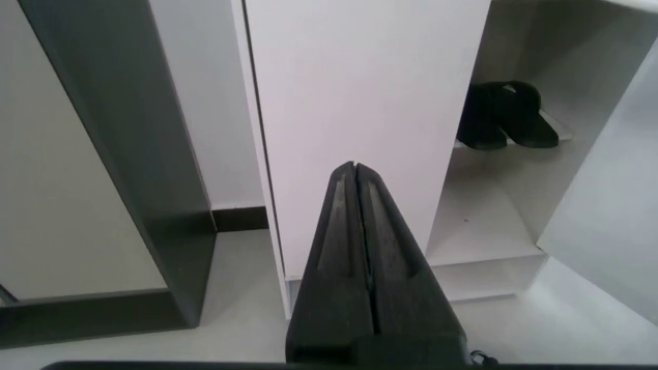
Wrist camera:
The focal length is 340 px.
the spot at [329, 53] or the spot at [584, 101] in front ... The spot at [329, 53]
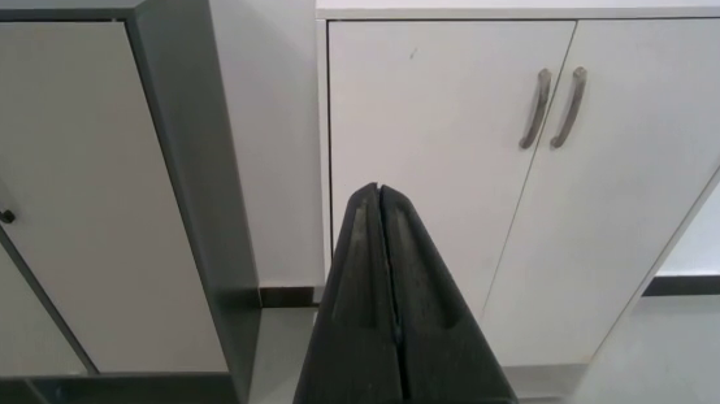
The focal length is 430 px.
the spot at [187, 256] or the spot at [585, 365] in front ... The spot at [187, 256]
